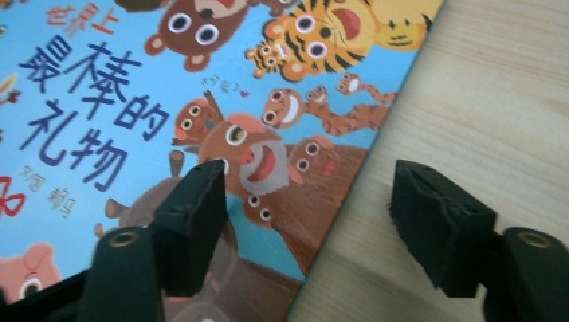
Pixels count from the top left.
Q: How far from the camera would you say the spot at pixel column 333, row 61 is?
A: 13 centimeters
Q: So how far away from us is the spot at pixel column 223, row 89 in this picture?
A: 12 centimeters
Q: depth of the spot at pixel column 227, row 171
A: 11 centimeters
